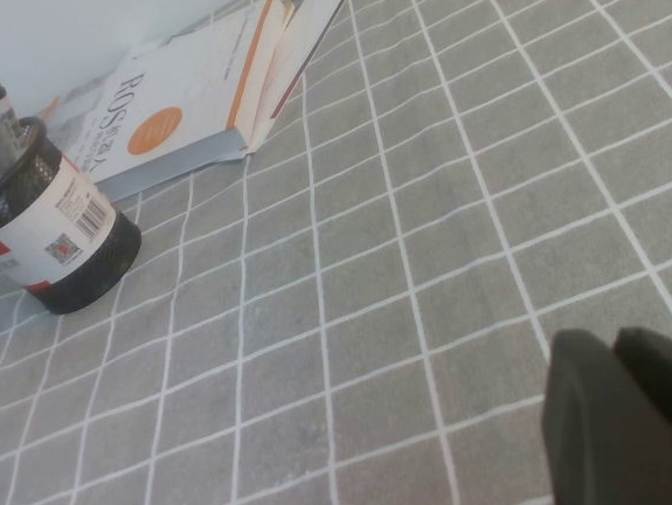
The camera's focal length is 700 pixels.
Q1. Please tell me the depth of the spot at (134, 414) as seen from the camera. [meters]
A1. Roughly 0.371 m.

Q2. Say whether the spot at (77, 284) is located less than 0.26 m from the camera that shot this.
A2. no

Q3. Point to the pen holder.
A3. (66, 241)

